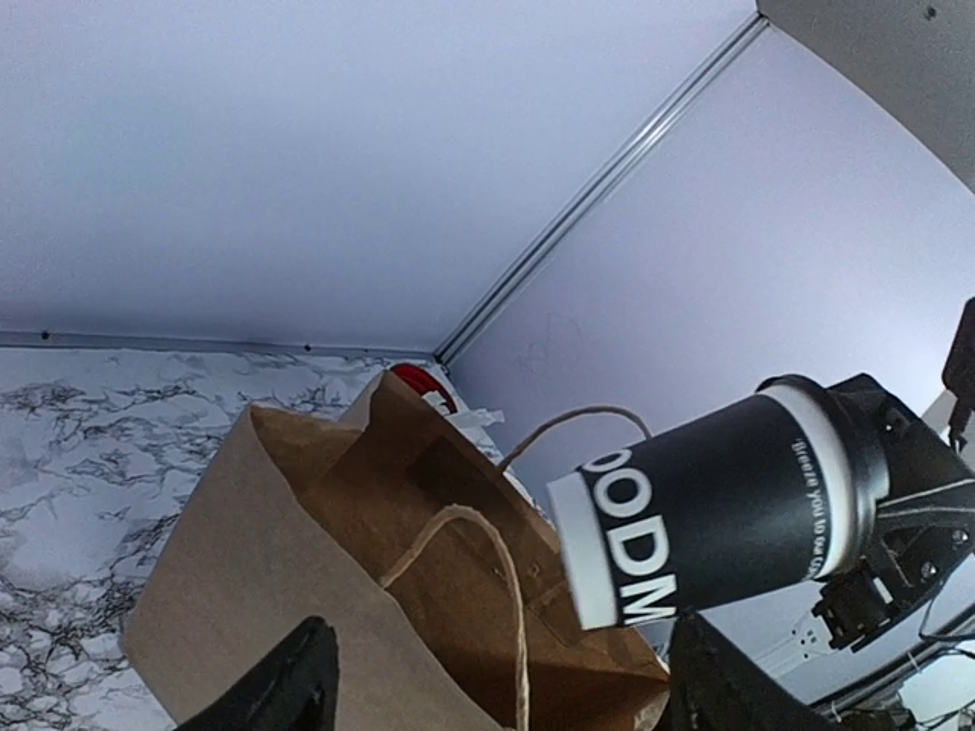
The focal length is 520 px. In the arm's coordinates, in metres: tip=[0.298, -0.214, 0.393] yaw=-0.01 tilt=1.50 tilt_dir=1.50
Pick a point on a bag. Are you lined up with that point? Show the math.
Bag: at (337, 518)
Where the gripper would land if lowered straight down: below the image
Offset right in the image ≈ 0.001 m
Offset up in the image ≈ 0.141 m
Image right, in the arm's axes = (cos(yaw), sin(yaw)) = (cos(-0.01), sin(-0.01)) = (1.000, -0.010)
Image up, in the arm's axes = (-sin(yaw), cos(yaw)) = (0.010, 1.000)
Move = offset right × image right + offset up × image up = 0.001 × (1.000, -0.010) + 0.141 × (0.010, 1.000) = (0.002, 0.141) m
Target = tip + move = (0.298, -0.214) + (0.002, 0.141) = (0.300, -0.073) m
Distance to move = √(0.002² + 0.141²) = 0.141 m
Lined up (within 0.02 m)? 0.141 ≥ 0.02, so no
